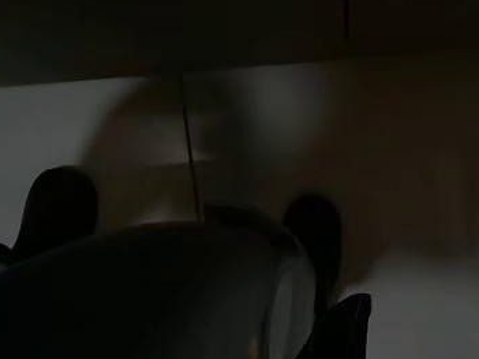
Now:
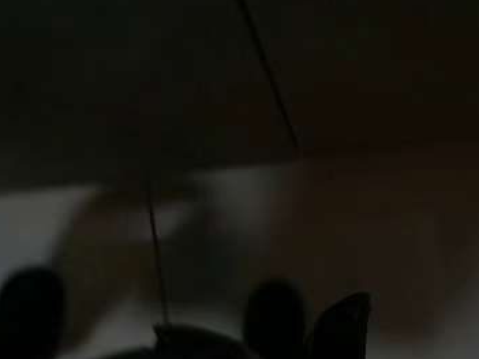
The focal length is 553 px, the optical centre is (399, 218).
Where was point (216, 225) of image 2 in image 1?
[253, 132]
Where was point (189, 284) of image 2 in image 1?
[224, 192]
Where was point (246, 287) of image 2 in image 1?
[282, 198]
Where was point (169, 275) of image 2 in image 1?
[204, 181]
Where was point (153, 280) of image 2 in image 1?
[188, 186]
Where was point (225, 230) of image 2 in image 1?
[263, 137]
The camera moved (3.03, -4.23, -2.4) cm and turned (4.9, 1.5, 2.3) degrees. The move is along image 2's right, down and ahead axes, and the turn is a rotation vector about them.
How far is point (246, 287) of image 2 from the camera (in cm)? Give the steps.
Same point in image 1: (282, 198)
Lens distortion: small
With the camera's turn undone = (282, 198) rotated by (-4.9, -1.5, -2.3) degrees = (267, 250)
Disparity in y = 250 - 287 = -37 px
Pixels from centre = 250 - 218 = 32 px
Depth = (focal length * move down - pixels from centre * move ahead) / disparity = (553 * (-4.23) - 32 * (-2.4)) / (-37) = (-2339.19 - (-76.8)) / (-37) = -2262.39 / (-37) = 61.1 cm
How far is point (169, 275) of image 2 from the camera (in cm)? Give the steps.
Same point in image 1: (204, 181)
Lens distortion: small
With the camera's turn undone = (204, 181) rotated by (-4.9, -1.5, -2.3) degrees = (187, 236)
Disparity in y = 236 - 275 = -39 px
Pixels from centre = 236 - 218 = 18 px
Depth = (focal length * move down - pixels from centre * move ahead) / disparity = (553 * (-4.23) - 18 * (-2.4)) / (-39) = (-2339.19 - (-43.2)) / (-39) = -2295.99 / (-39) = 58.9 cm
